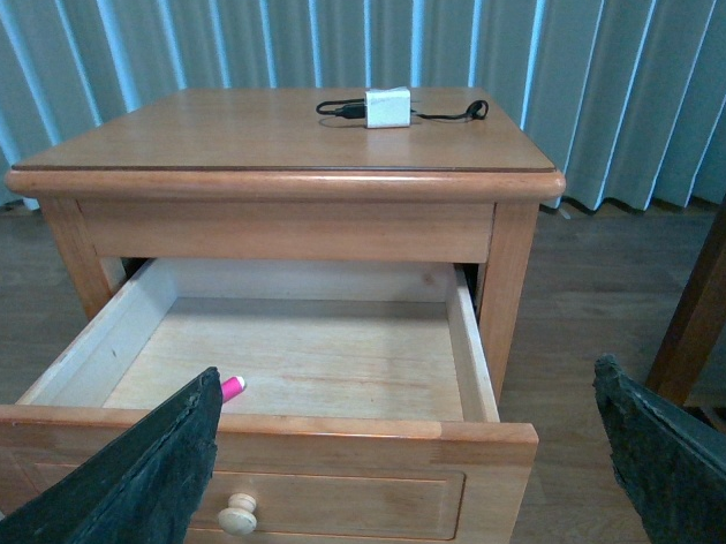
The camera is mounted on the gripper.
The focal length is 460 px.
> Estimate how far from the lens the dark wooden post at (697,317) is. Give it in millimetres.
619 millimetres.
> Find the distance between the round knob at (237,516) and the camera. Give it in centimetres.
28.2 centimetres.
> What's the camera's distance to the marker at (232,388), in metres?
0.424 metres.
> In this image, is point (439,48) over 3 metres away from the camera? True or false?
False.
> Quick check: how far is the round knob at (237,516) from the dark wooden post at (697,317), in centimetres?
63.7 centimetres.
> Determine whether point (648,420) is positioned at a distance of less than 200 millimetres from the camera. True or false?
True.
